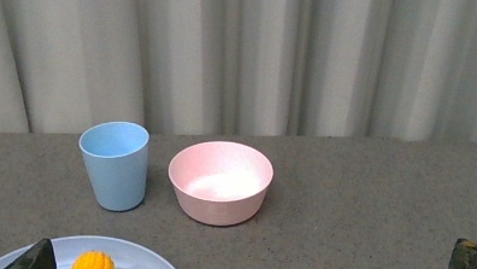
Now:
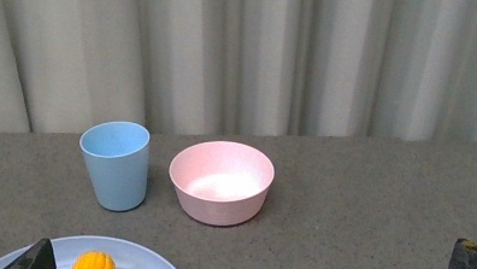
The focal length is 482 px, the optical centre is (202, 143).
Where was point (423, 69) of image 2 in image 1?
[421, 69]
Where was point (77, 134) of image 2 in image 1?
[76, 134]
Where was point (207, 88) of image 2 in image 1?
[206, 88]
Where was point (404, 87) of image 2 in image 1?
[402, 87]
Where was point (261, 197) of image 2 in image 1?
[260, 197]
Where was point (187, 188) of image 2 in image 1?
[186, 188]
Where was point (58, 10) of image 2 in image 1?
[57, 10]
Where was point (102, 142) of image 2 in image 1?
[102, 143]
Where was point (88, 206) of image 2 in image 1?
[87, 206]
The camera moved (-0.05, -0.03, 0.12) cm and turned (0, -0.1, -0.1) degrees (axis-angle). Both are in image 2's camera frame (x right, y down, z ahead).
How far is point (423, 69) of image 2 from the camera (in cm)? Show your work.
In image 1: (421, 69)
Lens distortion: small
With the camera's turn undone = (421, 69) rotated by (0, 0.1, 0.1) degrees = (422, 69)
Parallax in x = 422 − 423 = -1 px, too small to triangulate
Depth ≈ 65.9 cm
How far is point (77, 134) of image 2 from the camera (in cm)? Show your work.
In image 1: (76, 134)
Lens distortion: small
With the camera's turn undone = (76, 134) rotated by (0, 0.1, 0.1) degrees = (77, 134)
Parallax in x = 77 − 77 = 0 px, too small to triangulate
Depth ≈ 71.0 cm
